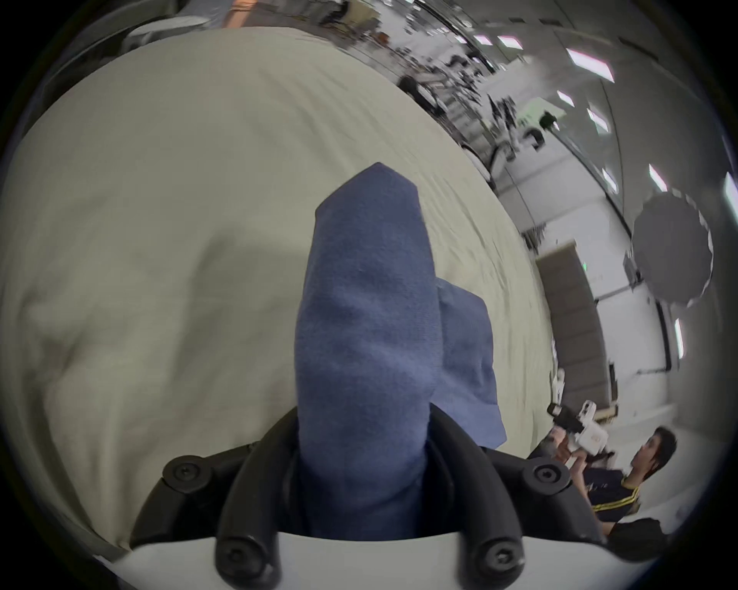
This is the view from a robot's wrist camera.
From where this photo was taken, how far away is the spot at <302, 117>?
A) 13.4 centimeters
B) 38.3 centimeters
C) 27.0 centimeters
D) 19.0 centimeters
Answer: D
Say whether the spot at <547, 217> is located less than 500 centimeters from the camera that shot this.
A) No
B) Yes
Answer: B
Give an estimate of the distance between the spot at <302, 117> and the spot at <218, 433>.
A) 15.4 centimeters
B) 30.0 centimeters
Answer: B
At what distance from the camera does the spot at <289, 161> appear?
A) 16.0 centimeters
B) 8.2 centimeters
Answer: A
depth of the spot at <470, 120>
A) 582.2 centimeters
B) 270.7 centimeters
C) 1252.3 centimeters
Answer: B
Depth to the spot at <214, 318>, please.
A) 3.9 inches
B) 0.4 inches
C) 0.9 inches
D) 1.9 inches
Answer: A
